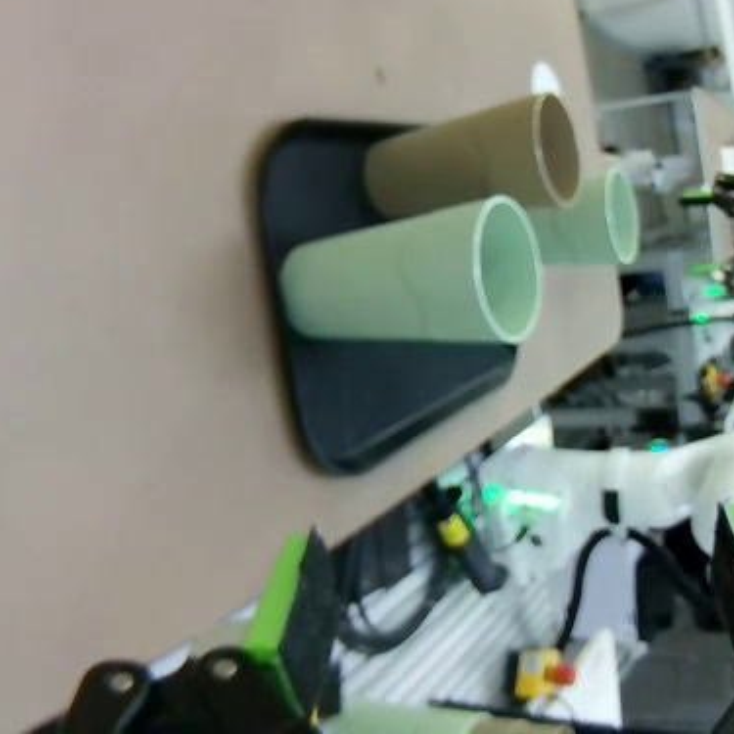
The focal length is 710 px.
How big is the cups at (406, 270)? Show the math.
True span ≈ 17.1 cm
Edges: (282, 270), (541, 270)
Apparent span = 541 - 282 = 259 px
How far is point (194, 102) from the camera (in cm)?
42.2
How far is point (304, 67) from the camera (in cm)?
51.6
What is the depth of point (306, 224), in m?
0.503
